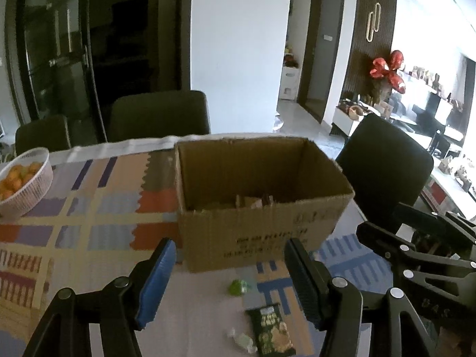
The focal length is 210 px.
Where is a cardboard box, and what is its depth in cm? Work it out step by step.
Pixel: (309, 187)
Endpoints: (261, 137), (270, 259)
Size in pixels = √((270 - 261)² + (259 - 137)²) = 122 px
Real size ≈ 18.6 cm
Depth = focal length · real size / size in pixels = 210 · 18.6 / 122 = 32.0 cm
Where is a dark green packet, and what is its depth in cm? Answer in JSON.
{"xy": [275, 346], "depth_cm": 20.9}
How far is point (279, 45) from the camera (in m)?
1.375
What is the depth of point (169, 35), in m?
1.361
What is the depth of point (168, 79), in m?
1.609
